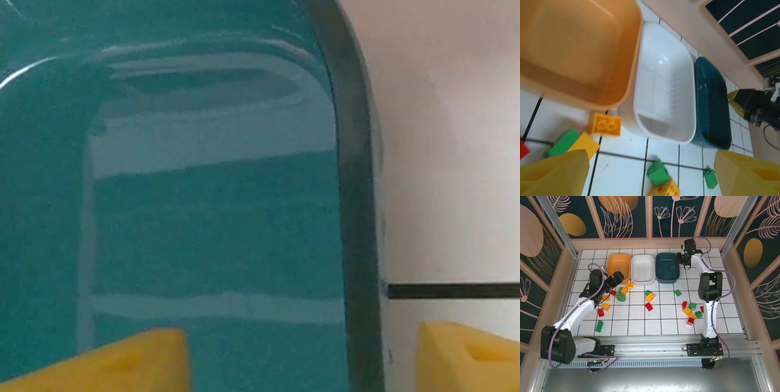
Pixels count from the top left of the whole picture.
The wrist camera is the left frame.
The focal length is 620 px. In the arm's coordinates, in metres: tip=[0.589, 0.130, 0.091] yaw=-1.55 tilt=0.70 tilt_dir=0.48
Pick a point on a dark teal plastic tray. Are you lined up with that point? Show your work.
Dark teal plastic tray: at (358, 217)
Going straight down, the gripper lands at: (395, 301)
Error right in the picture ≈ 0.008 m, after correcting for the viewing angle (in raw pixels, the point is left of the landing spot)
Error up in the picture ≈ 0.021 m
Picture right, in the arm's axes = (cos(yaw), sin(yaw)) = (cos(-1.55), sin(-1.55)) = (0.021, -1.000)
Picture up, in the arm's axes = (-sin(yaw), cos(yaw)) = (1.000, 0.021)
Move = error right × picture right + error up × picture up = 0.008 × (0.021, -1.000) + 0.021 × (1.000, 0.021) = (0.021, -0.008) m
Target = tip + move = (0.589, 0.130) + (0.021, -0.008) = (0.610, 0.122) m
Distance to move = √(0.021² + (-0.008)²) = 0.022 m
Lined up (within 0.02 m)? 0.022 ≥ 0.02, so no
